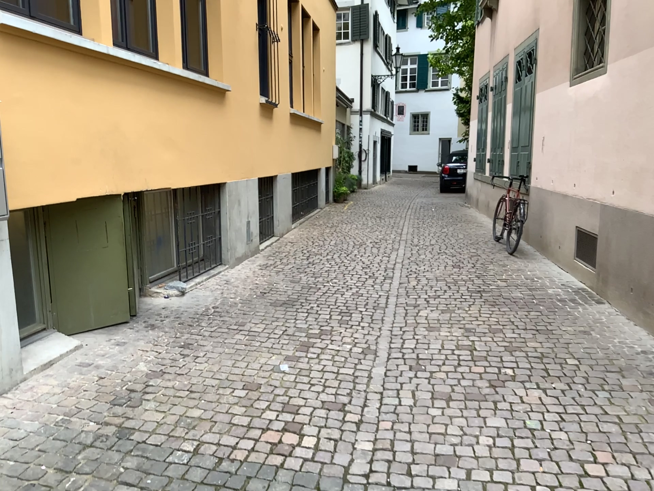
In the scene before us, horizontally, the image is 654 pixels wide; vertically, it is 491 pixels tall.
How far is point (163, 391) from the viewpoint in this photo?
3.24m

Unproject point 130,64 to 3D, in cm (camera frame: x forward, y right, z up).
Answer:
(429, -150, 143)

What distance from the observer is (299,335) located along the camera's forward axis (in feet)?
14.2

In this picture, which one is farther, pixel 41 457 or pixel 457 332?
pixel 457 332

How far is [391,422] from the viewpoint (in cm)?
298

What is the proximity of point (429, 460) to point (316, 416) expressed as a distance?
0.69m

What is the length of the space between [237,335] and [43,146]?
1.91 meters

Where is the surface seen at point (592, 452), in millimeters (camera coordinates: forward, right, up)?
(2609, 1297, -989)

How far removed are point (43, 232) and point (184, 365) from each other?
139 cm

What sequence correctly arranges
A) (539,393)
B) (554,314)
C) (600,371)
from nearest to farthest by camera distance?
1. (539,393)
2. (600,371)
3. (554,314)

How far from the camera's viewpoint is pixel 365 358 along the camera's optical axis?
3873 millimetres

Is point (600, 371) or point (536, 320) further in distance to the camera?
point (536, 320)

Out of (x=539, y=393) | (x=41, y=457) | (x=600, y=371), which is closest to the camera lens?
(x=41, y=457)

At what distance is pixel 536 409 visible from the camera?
3.05m

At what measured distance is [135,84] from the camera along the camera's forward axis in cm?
440

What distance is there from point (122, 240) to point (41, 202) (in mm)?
1106

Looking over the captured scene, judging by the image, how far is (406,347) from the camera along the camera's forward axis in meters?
4.05

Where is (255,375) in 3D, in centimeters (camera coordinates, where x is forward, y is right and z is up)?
(354, -43, -84)

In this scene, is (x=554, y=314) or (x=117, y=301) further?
(x=554, y=314)

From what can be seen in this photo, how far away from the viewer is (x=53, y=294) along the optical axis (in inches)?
157

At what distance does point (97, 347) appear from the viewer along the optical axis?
384 centimetres

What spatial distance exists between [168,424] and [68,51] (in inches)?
98.1

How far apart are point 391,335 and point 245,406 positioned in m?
1.58
